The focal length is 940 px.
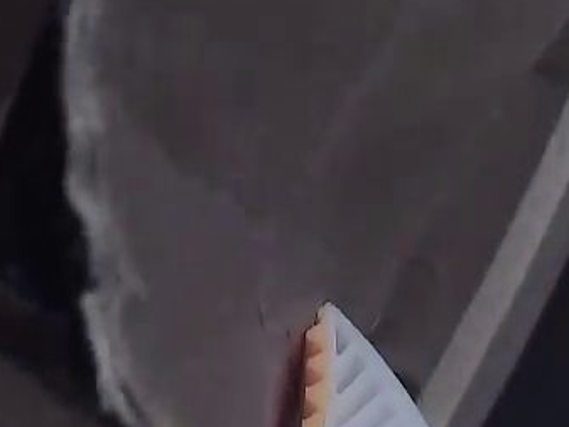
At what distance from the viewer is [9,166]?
0.787 ft

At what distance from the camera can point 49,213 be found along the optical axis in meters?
0.238

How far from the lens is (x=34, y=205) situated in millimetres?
239

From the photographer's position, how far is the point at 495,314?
129 mm

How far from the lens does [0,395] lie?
18.0 cm

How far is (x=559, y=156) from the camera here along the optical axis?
0.129 meters

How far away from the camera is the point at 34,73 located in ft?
0.776

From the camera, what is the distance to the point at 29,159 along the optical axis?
0.237 meters
